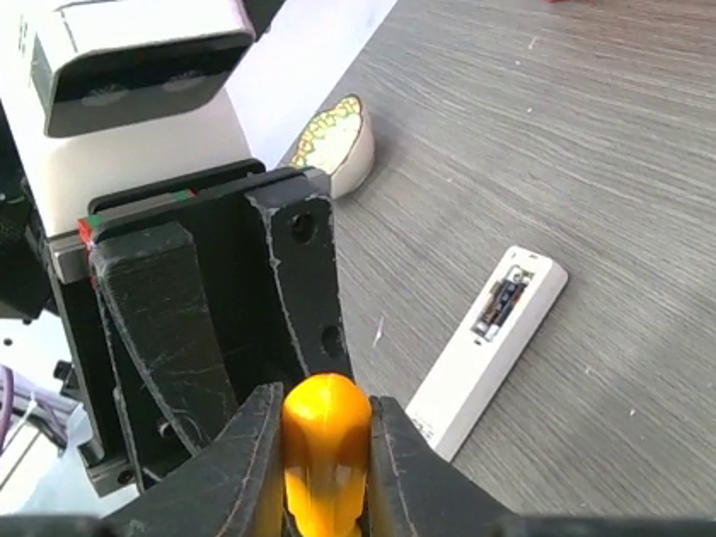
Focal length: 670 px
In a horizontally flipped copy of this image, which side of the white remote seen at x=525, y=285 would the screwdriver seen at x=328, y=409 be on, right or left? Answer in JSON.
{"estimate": "right"}
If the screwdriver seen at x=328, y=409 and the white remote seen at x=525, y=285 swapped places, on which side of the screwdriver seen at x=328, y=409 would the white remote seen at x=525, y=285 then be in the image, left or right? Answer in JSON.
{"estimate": "left"}
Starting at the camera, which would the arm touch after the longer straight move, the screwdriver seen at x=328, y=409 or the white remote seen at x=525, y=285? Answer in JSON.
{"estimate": "the white remote"}
